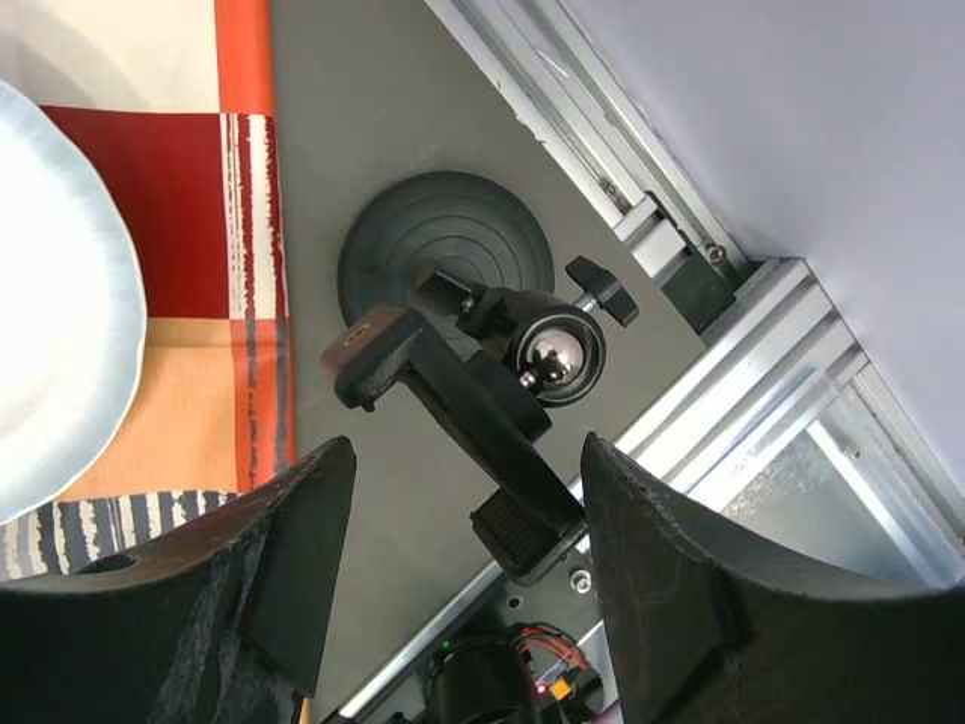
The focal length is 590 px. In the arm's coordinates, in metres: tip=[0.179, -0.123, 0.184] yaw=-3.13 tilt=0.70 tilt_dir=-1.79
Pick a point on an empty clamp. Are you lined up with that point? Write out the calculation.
Empty clamp: pixel (454, 400)
Where the gripper would land if it went straight down: (467, 447)
Gap right in the picture ≈ -0.006 m
Gap up in the picture ≈ 0.017 m
Picture right, in the arm's axes = (cos(yaw), sin(yaw)) = (cos(-3.13), sin(-3.13)) = (-1.000, -0.012)
Picture up, in the arm's axes = (-sin(yaw), cos(yaw)) = (0.012, -1.000)
Move = gap right × picture right + gap up × picture up = -0.006 × (-1.000, -0.012) + 0.017 × (0.012, -1.000) = (0.006, -0.017) m
Target = tip + move = (0.179, -0.123) + (0.006, -0.017) = (0.185, -0.140) m
Distance to move = √(0.006² + (-0.017)²) = 0.018 m
Lined up (within 0.02 m)? 0.018 < 0.02, so yes
